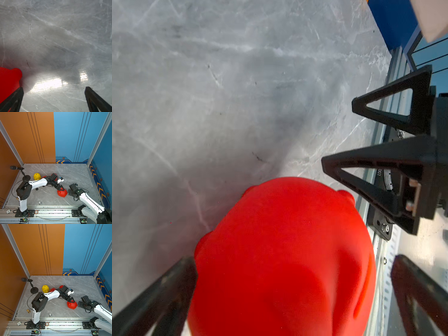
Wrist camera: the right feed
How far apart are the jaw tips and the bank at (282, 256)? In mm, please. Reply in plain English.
The straight-line distance between the gripper tips and the bank at (282, 256) is 8 mm.
